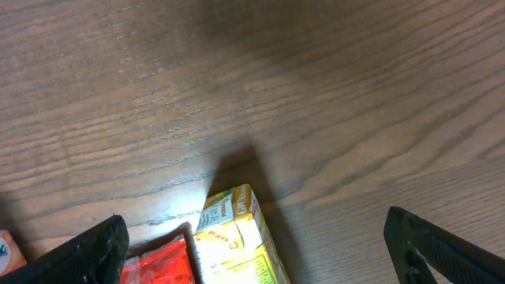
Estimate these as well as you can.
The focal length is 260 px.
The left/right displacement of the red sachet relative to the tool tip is 2.6 in to the left.
